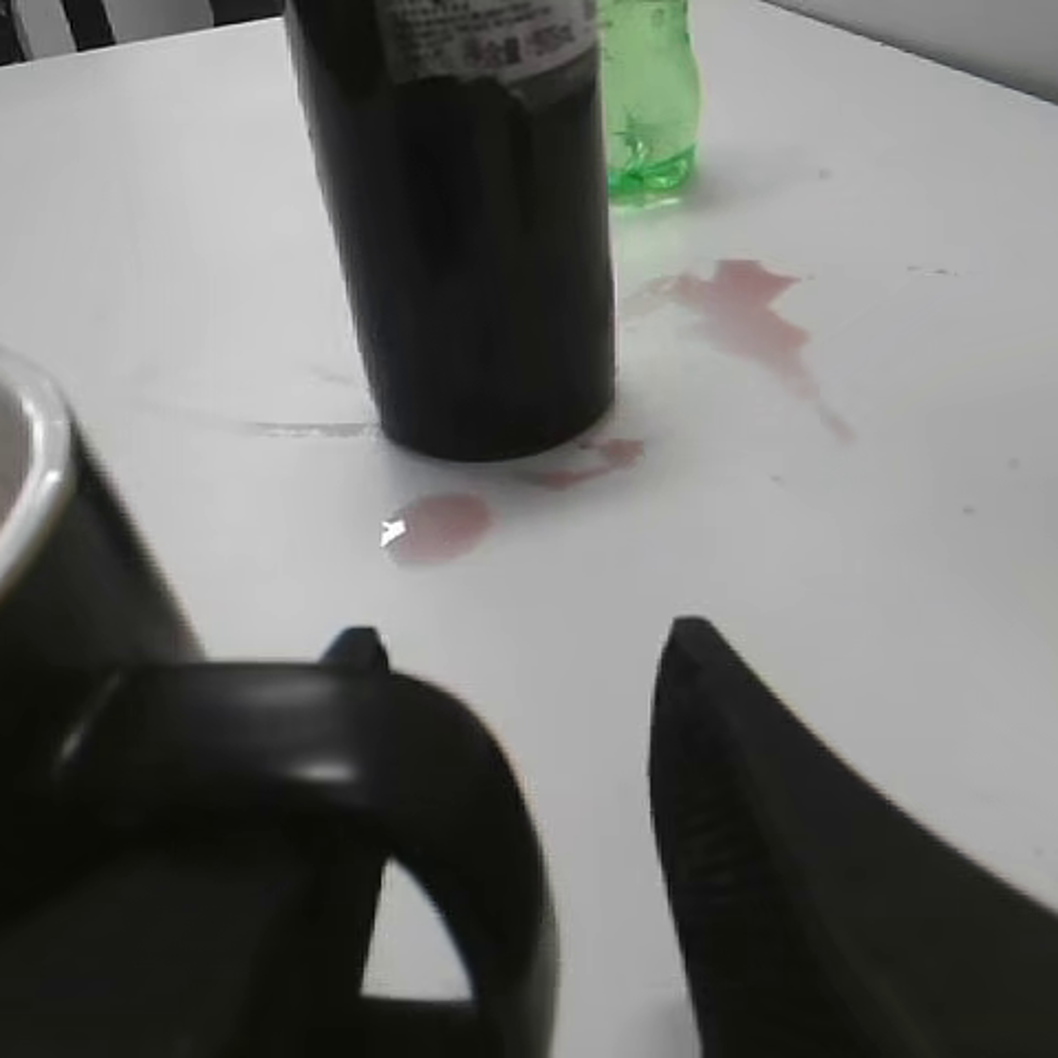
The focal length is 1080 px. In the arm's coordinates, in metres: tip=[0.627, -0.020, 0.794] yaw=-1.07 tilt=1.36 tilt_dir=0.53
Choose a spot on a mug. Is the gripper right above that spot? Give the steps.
Mug: at (38, 739)
Going straight down, the gripper lands at: (573, 918)
Offset right in the picture ≈ -0.029 m
Offset up in the picture ≈ -0.030 m (measured in the arm's xy plane; from this camera angle, the point appears above the landing spot)
Picture right, in the arm's axes = (cos(yaw), sin(yaw)) = (cos(-1.07), sin(-1.07)) = (0.480, -0.877)
Picture up, in the arm's axes = (-sin(yaw), cos(yaw)) = (0.877, 0.480)
Move = offset right × picture right + offset up × picture up = -0.029 × (0.480, -0.877) + (-0.030) × (0.877, 0.480) = (-0.040, 0.011) m
Goal = tip + move = (0.627, -0.020) + (-0.040, 0.011) = (0.587, -0.009) m
Distance to move = √((-0.040)² + 0.011²) = 0.041 m
Lined up (within 0.02 m)? 0.041 ≥ 0.02, so no
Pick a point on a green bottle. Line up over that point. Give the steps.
Green bottle: at (651, 89)
Going straight down, the gripper lands at: (573, 918)
Offset right in the picture ≈ 0.043 m
Offset up in the picture ≈ 0.256 m
Picture right, in the arm's axes = (cos(yaw), sin(yaw)) = (cos(-1.07), sin(-1.07)) = (0.480, -0.877)
Picture up, in the arm's axes = (-sin(yaw), cos(yaw)) = (0.877, 0.480)
Move = offset right × picture right + offset up × picture up = 0.043 × (0.480, -0.877) + 0.256 × (0.877, 0.480) = (0.245, 0.085) m
Goal = tip + move = (0.627, -0.020) + (0.245, 0.085) = (0.872, 0.065) m
Distance to move = √(0.245² + 0.085²) = 0.259 m
Lined up before moving (within 0.02 m)? 0.259 ≥ 0.02, so no
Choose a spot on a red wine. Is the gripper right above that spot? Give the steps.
Red wine: at (455, 115)
Going straight down, the gripper lands at: (573, 918)
Offset right in the picture ≈ -0.004 m
Offset up in the picture ≈ 0.108 m
Picture right, in the arm's axes = (cos(yaw), sin(yaw)) = (cos(-1.07), sin(-1.07)) = (0.480, -0.877)
Picture up, in the arm's axes = (-sin(yaw), cos(yaw)) = (0.877, 0.480)
Move = offset right × picture right + offset up × picture up = -0.004 × (0.480, -0.877) + 0.108 × (0.877, 0.480) = (0.093, 0.055) m
Goal = tip + move = (0.627, -0.020) + (0.093, 0.055) = (0.720, 0.035) m
Distance to move = √(0.093² + 0.055²) = 0.108 m
Lined up (within 0.02 m)? 0.108 ≥ 0.02, so no
